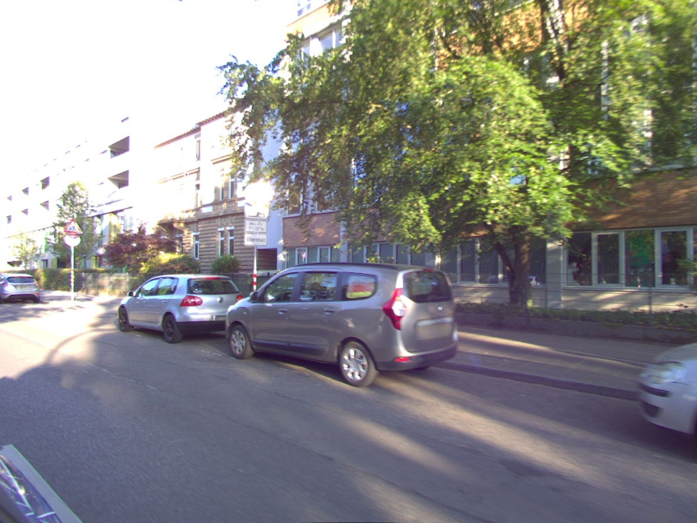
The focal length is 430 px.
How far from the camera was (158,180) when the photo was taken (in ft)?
122

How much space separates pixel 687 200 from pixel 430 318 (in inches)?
406

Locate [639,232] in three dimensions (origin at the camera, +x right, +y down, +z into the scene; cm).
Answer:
(852, -83, 1257)

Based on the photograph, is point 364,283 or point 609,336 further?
point 609,336

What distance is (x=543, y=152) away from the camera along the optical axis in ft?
25.9

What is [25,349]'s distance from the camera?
8.34 meters

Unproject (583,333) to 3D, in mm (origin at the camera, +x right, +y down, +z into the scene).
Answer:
(5182, 1534, 9514)

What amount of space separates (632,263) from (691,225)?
172 cm

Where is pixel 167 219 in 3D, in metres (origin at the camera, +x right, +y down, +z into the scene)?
(-13.79, -3.12, 33.49)

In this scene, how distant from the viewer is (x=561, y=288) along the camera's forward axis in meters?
13.6

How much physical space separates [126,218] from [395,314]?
37.3 metres

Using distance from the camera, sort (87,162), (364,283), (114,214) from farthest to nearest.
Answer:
(87,162)
(114,214)
(364,283)

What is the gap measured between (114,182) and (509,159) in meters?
41.4

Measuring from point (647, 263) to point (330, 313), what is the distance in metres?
10.9

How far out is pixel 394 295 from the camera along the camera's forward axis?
556 centimetres

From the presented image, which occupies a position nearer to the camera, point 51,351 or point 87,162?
point 51,351

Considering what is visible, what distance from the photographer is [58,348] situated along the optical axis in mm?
8563

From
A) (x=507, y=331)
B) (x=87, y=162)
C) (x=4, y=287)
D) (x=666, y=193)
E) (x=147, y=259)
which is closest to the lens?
(x=507, y=331)

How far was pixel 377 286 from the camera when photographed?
5.63 m

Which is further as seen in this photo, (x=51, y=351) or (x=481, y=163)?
(x=51, y=351)

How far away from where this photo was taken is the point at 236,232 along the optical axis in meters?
28.2

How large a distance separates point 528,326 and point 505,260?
17.2 ft

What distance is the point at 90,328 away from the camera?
11722mm
